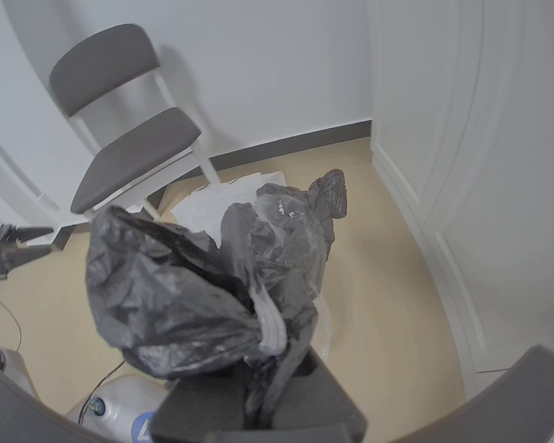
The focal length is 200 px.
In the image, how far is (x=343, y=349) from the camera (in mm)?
488

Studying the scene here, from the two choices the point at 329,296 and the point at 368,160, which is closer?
the point at 329,296

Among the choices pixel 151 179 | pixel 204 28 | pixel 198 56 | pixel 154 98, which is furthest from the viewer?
pixel 154 98

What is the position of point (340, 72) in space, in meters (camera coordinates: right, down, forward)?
(0.277, -0.595, 0.688)

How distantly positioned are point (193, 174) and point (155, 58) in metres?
0.630

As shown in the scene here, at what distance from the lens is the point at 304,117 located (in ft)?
2.769

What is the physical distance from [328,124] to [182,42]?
2.363ft

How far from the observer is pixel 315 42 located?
587mm

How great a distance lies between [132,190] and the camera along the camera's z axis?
413 mm

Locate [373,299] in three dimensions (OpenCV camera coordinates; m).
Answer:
(0.273, 0.222, 0.544)

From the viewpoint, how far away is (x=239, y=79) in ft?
2.235

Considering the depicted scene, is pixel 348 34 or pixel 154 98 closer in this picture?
pixel 348 34

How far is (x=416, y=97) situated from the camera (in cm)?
38.0

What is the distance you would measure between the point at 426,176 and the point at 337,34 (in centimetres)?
60.9

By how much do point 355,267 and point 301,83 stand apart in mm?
719

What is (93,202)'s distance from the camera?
1.173 feet

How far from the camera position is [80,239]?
0.931 m

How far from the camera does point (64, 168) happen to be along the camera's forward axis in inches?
22.91

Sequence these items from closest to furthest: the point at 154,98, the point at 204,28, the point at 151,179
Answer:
the point at 151,179, the point at 204,28, the point at 154,98

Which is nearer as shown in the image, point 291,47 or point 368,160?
point 291,47

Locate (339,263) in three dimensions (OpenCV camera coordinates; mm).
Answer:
(194, 133, 629)

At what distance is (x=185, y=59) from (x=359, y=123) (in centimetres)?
82.7

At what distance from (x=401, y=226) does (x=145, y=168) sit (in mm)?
778
